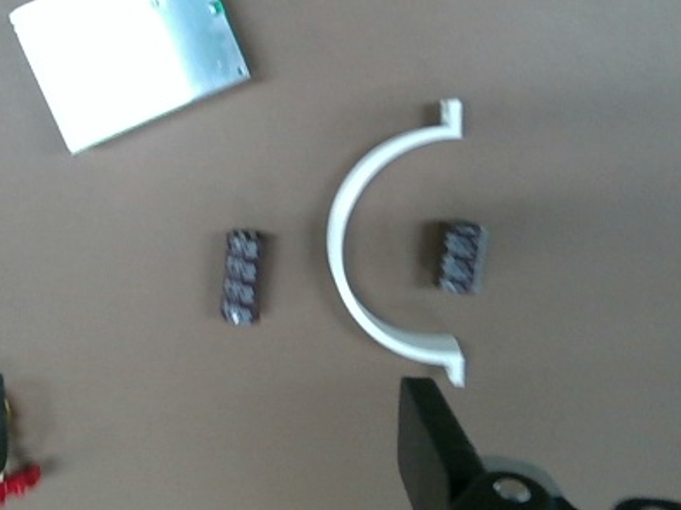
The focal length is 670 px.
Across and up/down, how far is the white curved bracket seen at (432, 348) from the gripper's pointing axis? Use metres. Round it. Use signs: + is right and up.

(+0.14, -0.10)

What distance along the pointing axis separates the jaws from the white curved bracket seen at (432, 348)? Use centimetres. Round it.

30

